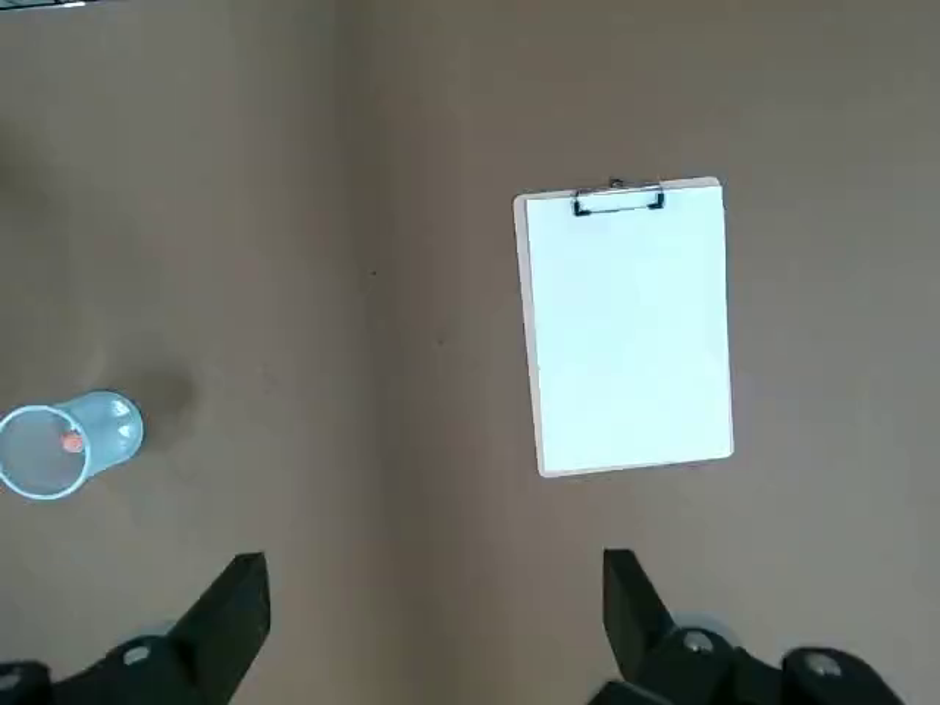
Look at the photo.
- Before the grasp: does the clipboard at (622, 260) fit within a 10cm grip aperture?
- Nope.
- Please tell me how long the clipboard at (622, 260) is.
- 31.3cm.
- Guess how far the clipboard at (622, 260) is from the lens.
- 60.3cm.
